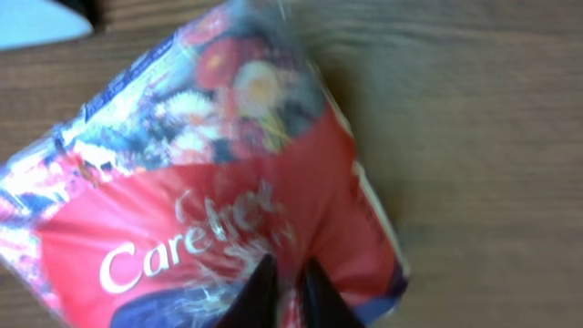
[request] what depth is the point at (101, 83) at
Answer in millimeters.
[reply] The point at (101, 83) sits about 144 mm away.
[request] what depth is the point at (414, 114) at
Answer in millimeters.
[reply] The point at (414, 114) sits about 131 mm away.
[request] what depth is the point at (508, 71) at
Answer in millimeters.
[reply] The point at (508, 71) sits about 122 mm away.
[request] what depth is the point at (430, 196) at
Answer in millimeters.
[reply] The point at (430, 196) sits about 139 mm away.
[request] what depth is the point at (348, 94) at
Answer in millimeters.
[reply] The point at (348, 94) sits about 132 mm away.
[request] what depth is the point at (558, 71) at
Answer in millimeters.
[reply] The point at (558, 71) sits about 120 mm away.
